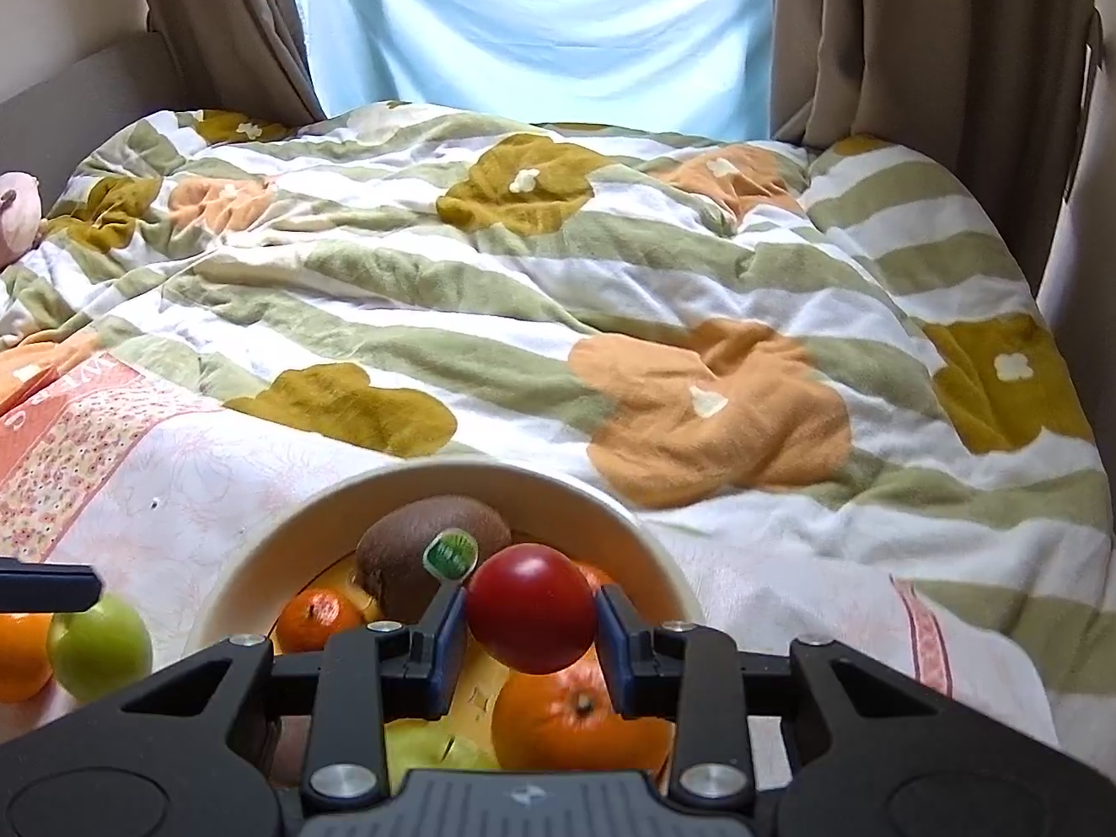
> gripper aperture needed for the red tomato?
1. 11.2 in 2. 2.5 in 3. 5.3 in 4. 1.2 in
4
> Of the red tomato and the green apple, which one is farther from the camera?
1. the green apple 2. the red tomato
1
